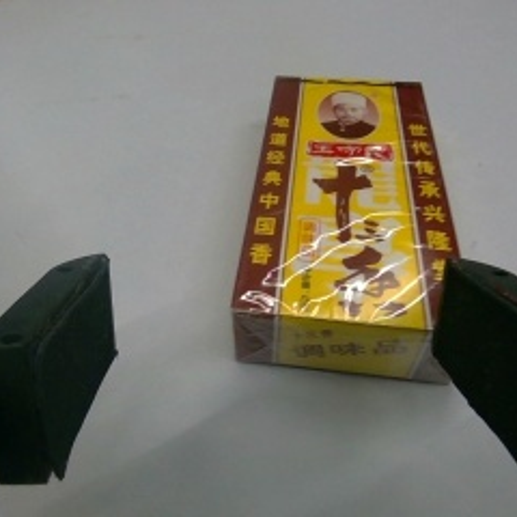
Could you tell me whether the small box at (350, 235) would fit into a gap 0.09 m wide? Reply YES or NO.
YES.
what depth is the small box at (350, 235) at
12.9 cm.
